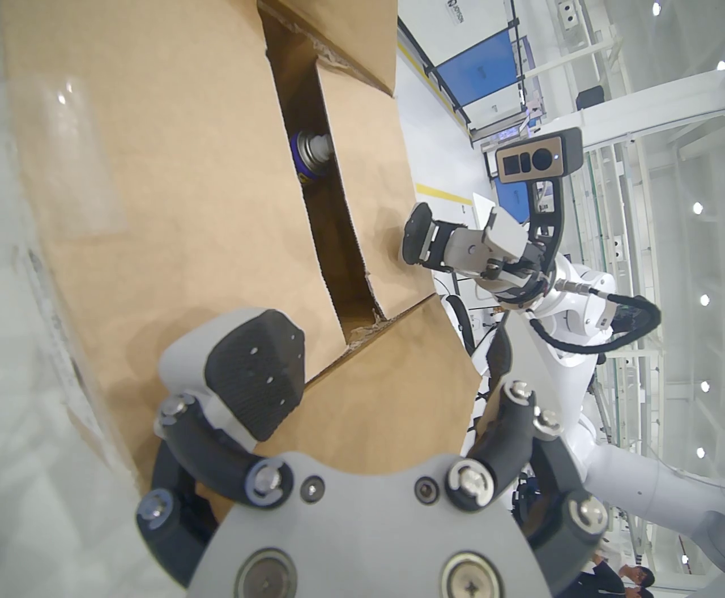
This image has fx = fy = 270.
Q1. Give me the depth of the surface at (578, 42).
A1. 3.901 m.

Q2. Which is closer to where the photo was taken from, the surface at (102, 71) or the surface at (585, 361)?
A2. The surface at (102, 71).

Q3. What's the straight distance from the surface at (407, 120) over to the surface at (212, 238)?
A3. 3.086 m.

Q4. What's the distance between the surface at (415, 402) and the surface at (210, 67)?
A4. 0.230 m.

